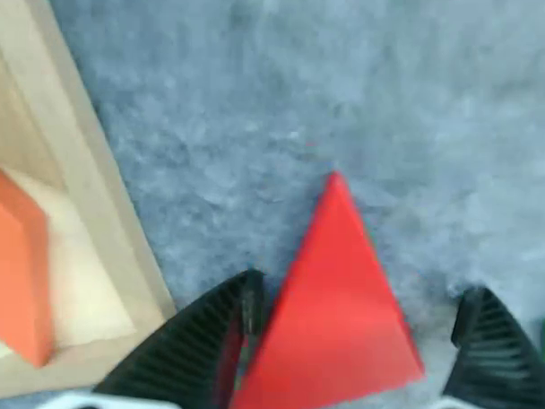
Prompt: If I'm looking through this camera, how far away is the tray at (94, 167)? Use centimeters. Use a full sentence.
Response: From the viewpoint of this photo, the tray at (94, 167) is 9.1 centimeters away.

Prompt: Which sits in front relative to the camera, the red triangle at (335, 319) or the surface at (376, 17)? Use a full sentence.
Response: Between the red triangle at (335, 319) and the surface at (376, 17), the one closer to the camera is the surface at (376, 17).

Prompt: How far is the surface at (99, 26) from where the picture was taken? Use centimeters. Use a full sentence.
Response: From the lens, the surface at (99, 26) is about 8.6 centimeters away.

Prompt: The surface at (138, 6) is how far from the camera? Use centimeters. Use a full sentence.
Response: Seen from the camera, the surface at (138, 6) lies at a depth of 8.5 centimeters.

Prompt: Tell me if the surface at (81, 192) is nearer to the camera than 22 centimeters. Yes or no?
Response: yes

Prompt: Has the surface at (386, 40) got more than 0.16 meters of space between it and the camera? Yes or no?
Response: no

